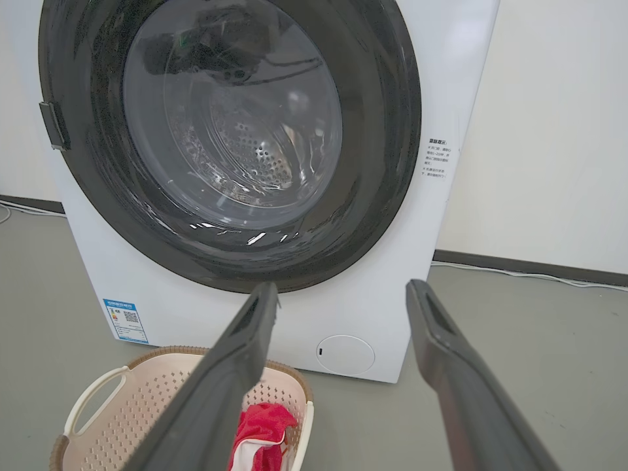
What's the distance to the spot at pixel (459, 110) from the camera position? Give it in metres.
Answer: 0.403 m
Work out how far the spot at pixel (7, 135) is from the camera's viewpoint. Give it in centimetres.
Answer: 129.3 cm
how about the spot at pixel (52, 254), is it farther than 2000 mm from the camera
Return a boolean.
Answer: false
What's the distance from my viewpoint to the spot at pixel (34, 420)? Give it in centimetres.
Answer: 59.1 cm
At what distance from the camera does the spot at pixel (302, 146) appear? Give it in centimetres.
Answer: 50.2 cm
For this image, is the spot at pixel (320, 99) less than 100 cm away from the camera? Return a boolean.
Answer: true
